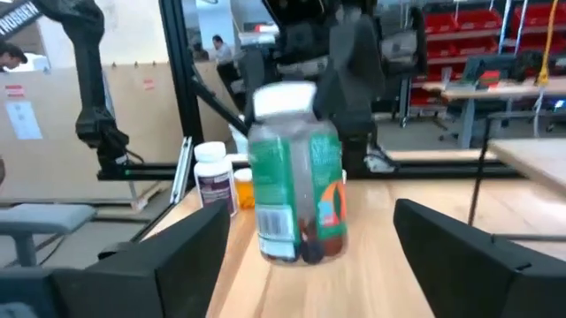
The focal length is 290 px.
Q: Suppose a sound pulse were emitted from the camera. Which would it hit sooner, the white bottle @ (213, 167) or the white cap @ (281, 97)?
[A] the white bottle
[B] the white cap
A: B
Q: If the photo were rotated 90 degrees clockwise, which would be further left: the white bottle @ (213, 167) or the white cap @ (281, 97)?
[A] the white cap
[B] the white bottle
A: B
